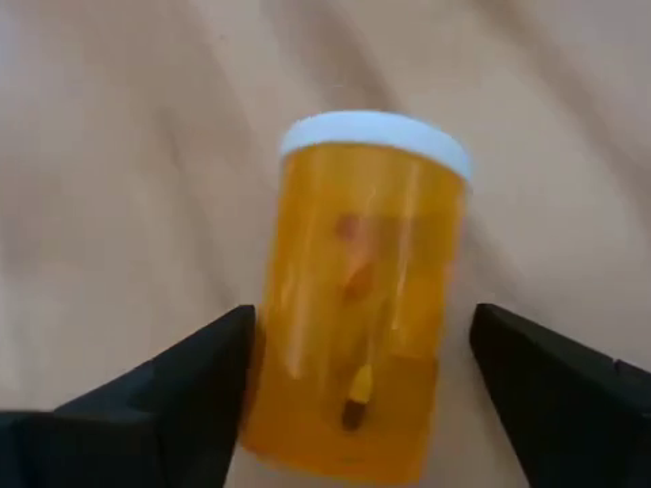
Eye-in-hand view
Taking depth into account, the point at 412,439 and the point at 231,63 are 5 in apart.
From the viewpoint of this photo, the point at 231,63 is 6 in away.
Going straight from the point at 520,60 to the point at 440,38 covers 1 in.
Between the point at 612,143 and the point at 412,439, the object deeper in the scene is the point at 612,143.
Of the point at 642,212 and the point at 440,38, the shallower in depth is the point at 642,212.
